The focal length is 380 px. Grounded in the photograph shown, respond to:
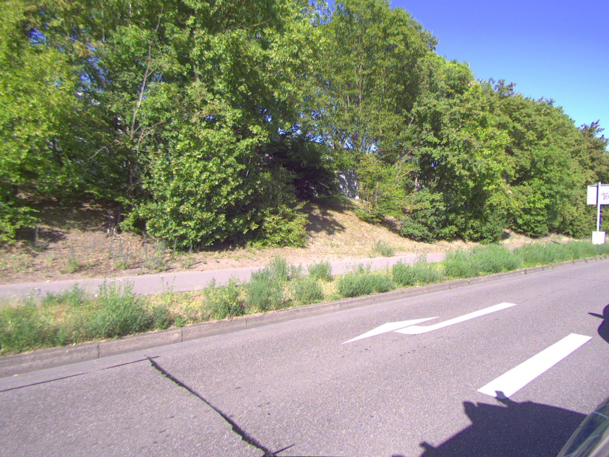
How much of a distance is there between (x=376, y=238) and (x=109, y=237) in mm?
10594

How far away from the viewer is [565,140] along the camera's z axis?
2832 cm

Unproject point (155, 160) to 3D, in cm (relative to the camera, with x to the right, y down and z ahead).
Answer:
(-385, -170, 969)

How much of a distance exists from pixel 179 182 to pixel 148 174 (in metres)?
1.86

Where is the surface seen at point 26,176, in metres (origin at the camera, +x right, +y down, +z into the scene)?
(-7.20, -1.30, 9.71)

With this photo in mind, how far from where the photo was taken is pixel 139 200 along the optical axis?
1069cm

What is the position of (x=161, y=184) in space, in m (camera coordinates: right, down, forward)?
(-3.88, -1.13, 10.19)

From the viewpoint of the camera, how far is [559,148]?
2575cm

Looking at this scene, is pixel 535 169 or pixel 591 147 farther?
pixel 591 147

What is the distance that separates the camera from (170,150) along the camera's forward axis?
10.7 meters

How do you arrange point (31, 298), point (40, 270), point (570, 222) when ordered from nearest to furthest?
point (31, 298)
point (40, 270)
point (570, 222)

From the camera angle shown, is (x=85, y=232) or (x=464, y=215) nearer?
(x=85, y=232)

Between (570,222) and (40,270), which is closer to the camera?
(40,270)

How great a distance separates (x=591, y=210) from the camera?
114 feet

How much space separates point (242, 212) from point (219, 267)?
291 centimetres

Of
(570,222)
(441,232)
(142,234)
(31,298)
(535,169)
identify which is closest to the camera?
(31,298)

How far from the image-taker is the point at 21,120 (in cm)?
787

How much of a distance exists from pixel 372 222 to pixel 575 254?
8888mm

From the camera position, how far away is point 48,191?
9.12m

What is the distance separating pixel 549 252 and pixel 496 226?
6901 mm

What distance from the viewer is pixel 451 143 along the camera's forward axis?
1665 cm

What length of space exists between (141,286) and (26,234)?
4114 millimetres

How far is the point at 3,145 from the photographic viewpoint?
25.2 feet
